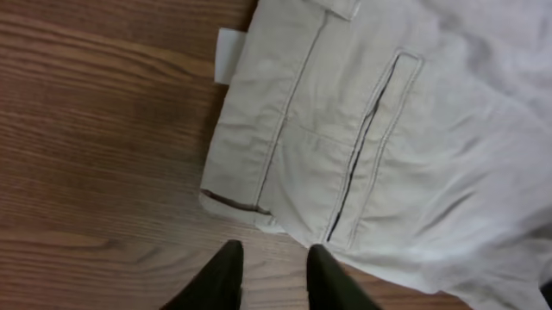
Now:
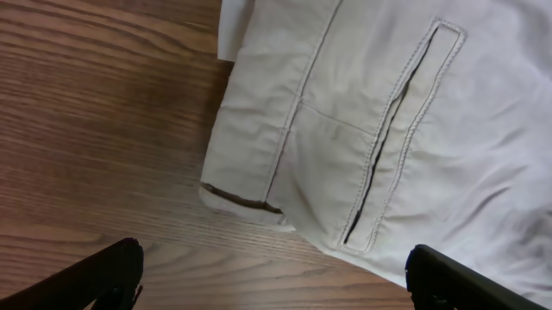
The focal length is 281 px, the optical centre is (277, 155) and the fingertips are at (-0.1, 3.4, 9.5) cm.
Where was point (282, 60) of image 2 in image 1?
[269, 84]
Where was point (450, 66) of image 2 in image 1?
[413, 86]
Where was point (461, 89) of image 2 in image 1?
[424, 106]
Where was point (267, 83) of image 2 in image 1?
[257, 103]
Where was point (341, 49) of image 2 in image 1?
[319, 74]
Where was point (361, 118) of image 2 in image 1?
[339, 131]
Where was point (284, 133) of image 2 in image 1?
[272, 146]
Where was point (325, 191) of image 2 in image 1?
[308, 195]
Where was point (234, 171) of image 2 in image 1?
[229, 179]
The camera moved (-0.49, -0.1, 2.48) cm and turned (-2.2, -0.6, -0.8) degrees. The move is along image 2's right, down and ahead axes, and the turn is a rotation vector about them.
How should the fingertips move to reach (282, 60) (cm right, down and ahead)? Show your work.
Same point in image 1: (269, 84)
Lens distortion: small
With the camera's turn undone = (269, 84) rotated by (2.2, 0.6, 0.8) degrees = (273, 72)
Parallax in y = 72 - 60 = 12 px
Pixels from centre = 72 - 155 = -83 px
Depth = (focal length * move down - pixels from centre * move ahead) / parallax = (281 * (-0.1) - (-83) * 2.48) / 12 = (-28.1 - (-205.84)) / 12 = 177.74 / 12 = 14.8 cm
Right of the camera = (x - centre x) * depth / focal length = (282 - 277) * 14.8 / 281 = 0.3 cm
Down from the camera = (y - centre y) * depth / focal length = (60 - 155) * 14.8 / 281 = -5.0 cm
Offset = (right, down, depth) - fingertips = (0.3, -5.0, 14.8) - (-0.1, 3.4, 9.5) = (0.4, -8.4, 5.3) cm
Between the fingers? no
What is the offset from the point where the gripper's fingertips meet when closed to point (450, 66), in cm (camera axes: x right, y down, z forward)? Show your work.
Same point in image 1: (413, 86)
Lens distortion: small
With the camera's turn undone = (413, 86) rotated by (2.2, 0.6, 0.8) degrees = (419, 76)
Parallax in x = 419 - 450 = -31 px
Pixels from centre = 419 - 277 = 142 px
Depth = (focal length * move right - pixels from centre * move ahead) / parallax = (281 * (-0.49) - 142 * 2.48) / (-31) = (-137.69 - 352.16) / (-31) = -489.85 / (-31) = 15.8 cm
Right of the camera: about 9.9 cm
Down from the camera: about -5.1 cm
Offset = (right, down, depth) - fingertips = (9.9, -5.1, 15.8) - (-0.1, 3.4, 9.5) = (10.0, -8.5, 6.3) cm
Between the fingers? no
